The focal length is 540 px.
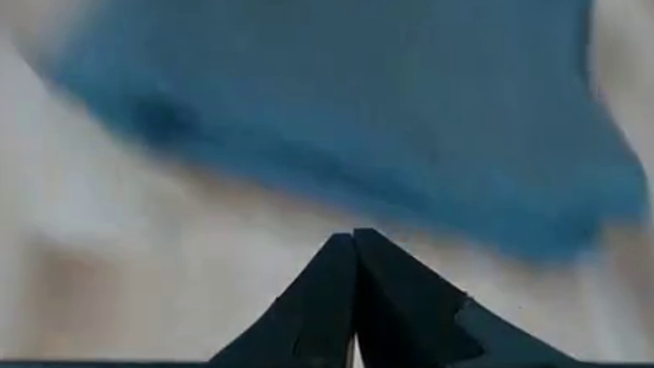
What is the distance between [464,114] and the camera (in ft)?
0.887

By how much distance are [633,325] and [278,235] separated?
0.157 metres

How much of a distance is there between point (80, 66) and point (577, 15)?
278 millimetres

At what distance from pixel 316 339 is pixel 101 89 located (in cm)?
21.4

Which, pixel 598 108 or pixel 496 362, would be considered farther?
pixel 598 108

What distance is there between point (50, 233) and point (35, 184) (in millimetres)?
24

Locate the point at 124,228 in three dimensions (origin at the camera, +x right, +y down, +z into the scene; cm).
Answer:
(-8.2, 1.8, 21.6)

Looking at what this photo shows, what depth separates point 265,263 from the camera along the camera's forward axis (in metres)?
0.219

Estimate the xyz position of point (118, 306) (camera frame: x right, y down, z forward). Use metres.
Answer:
(-0.079, 0.046, 0.201)

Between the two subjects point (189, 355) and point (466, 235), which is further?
point (466, 235)

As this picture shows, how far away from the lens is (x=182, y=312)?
204 mm

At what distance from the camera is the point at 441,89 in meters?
0.276

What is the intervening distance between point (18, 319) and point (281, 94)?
5.60 inches

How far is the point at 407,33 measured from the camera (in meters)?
0.290

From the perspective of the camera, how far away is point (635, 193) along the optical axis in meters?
0.266

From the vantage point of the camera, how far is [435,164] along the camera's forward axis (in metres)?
0.251

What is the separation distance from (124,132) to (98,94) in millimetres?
22

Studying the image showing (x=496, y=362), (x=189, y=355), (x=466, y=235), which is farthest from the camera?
(x=466, y=235)

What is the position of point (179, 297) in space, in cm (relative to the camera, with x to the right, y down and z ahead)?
(-5.7, 4.4, 20.6)

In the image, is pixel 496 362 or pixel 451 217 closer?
pixel 496 362

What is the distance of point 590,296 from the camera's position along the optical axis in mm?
238

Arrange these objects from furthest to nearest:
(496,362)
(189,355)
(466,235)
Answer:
(466,235), (189,355), (496,362)

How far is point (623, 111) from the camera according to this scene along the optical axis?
299mm
